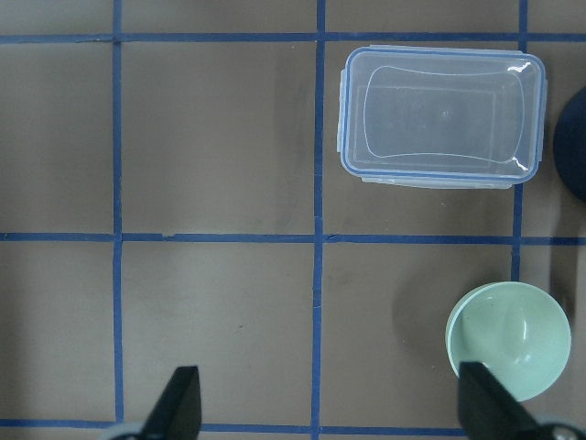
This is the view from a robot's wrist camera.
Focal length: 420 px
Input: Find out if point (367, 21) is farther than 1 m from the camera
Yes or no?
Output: no
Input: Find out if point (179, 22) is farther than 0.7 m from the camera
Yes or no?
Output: no
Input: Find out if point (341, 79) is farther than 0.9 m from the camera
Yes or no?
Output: no
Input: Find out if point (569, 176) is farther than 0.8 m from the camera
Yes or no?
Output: no
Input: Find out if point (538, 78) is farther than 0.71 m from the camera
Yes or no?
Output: no
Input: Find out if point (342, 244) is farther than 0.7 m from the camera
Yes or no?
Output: no
